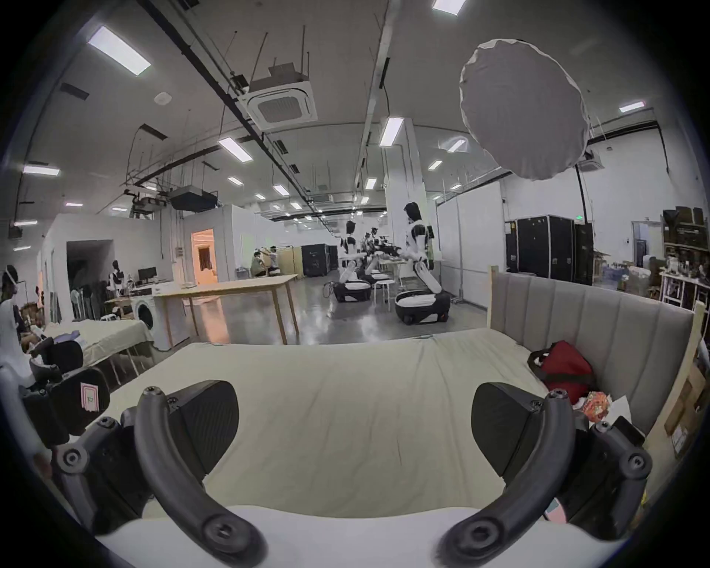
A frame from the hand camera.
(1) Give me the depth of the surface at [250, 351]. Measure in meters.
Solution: 1.058 meters.
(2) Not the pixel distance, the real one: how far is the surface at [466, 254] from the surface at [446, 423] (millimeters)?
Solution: 3045 millimeters.
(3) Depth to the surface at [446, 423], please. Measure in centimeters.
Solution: 48.3 centimeters.
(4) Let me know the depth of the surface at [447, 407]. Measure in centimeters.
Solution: 55.0 centimeters.
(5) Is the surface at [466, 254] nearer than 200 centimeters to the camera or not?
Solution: No.
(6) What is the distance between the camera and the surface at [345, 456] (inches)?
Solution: 16.3 inches.
